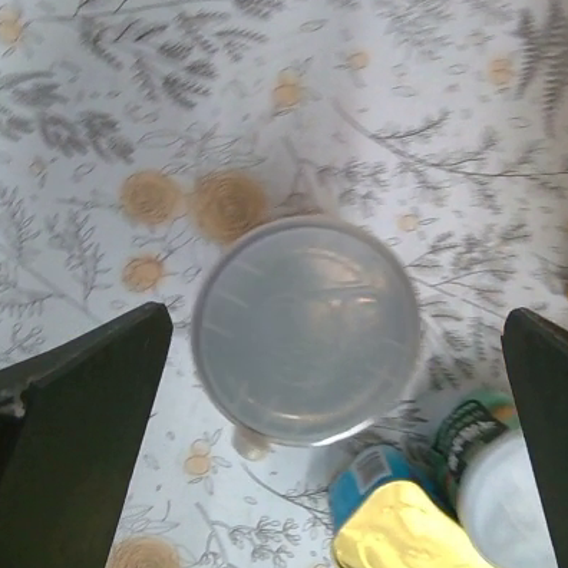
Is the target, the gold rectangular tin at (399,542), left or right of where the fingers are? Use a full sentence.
Relative to the gripper, the gold rectangular tin at (399,542) is on the right.
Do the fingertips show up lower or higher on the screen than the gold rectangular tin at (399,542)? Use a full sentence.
In the photo, the fingertips appear higher than the gold rectangular tin at (399,542).
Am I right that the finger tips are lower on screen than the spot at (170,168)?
Yes.
